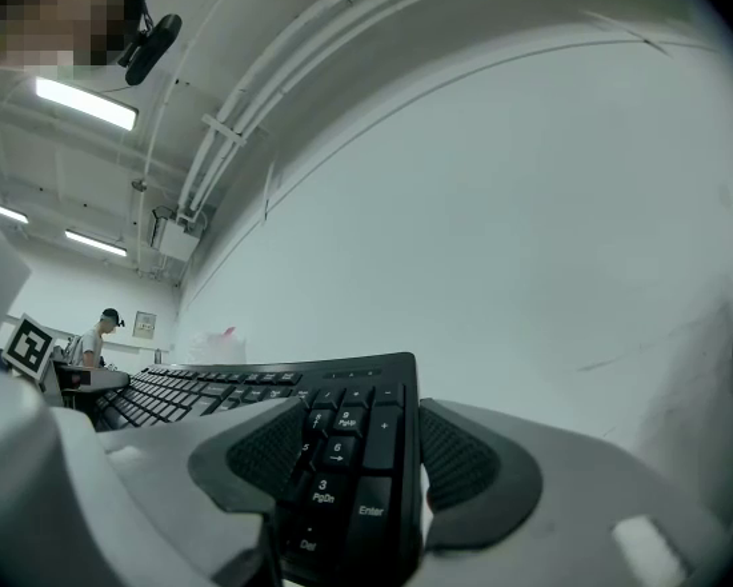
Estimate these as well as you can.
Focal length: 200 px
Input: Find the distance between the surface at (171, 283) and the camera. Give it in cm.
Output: 360.6
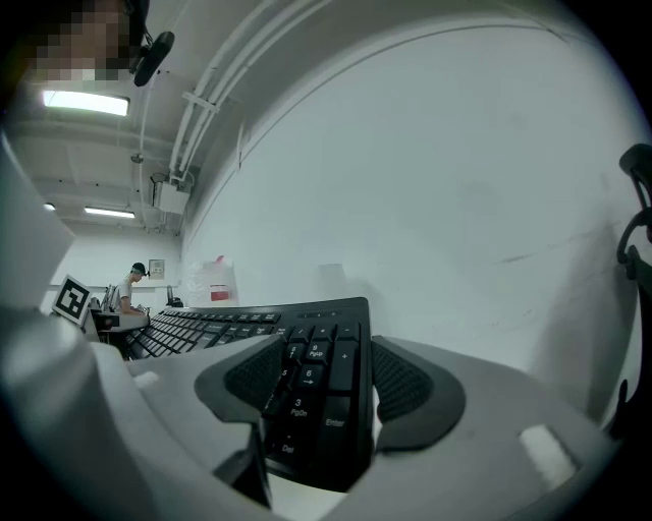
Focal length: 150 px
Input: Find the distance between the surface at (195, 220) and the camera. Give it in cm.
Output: 222.2
